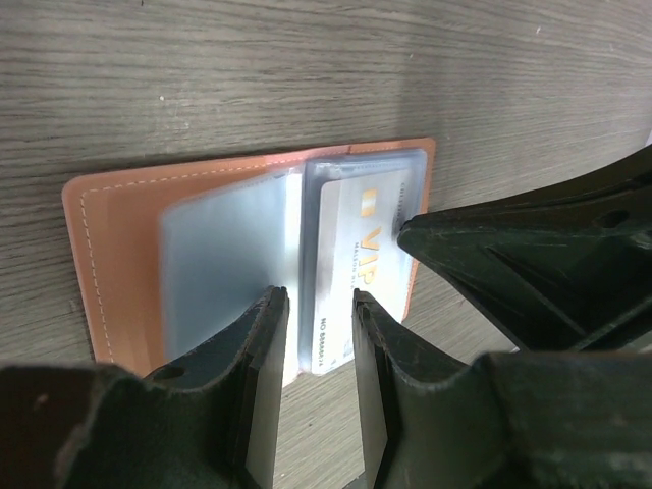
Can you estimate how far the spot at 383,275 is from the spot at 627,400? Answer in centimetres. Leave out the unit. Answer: 15.6
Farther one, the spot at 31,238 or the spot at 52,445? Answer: spot at 31,238
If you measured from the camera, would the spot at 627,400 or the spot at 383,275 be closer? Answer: spot at 627,400
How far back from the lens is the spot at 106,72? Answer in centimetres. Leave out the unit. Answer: 9.9
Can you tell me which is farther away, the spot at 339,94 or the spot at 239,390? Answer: spot at 339,94
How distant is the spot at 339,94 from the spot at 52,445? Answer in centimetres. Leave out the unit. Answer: 14.1
